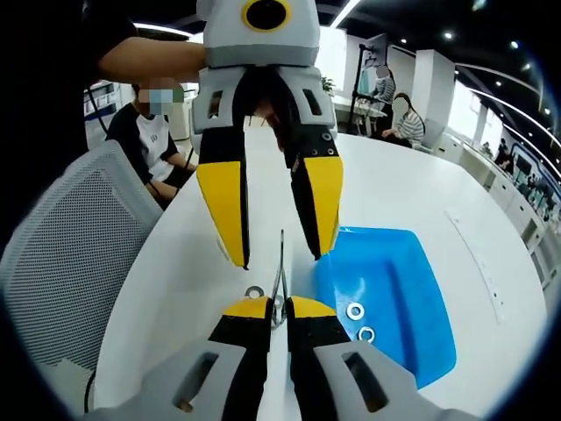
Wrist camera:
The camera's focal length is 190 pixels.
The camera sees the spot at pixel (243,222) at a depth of 0.08 m.
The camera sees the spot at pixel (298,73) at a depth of 0.10 m.
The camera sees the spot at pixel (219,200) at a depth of 0.08 m.
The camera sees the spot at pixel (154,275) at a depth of 0.18 m.
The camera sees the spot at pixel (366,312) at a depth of 0.16 m.
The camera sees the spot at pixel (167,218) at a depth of 0.25 m.
